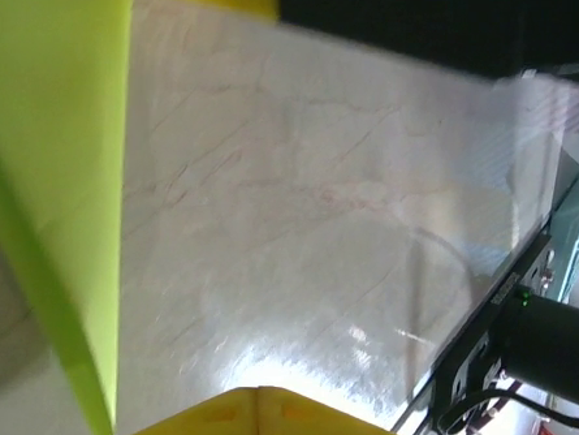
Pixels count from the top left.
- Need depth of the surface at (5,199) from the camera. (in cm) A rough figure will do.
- 8 cm
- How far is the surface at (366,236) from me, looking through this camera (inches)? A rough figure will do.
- 8 in
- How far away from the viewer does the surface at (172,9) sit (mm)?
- 101 mm
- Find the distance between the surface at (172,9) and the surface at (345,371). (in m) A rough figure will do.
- 0.16 m
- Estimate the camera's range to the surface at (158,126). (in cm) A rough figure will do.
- 11 cm
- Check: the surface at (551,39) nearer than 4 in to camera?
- yes
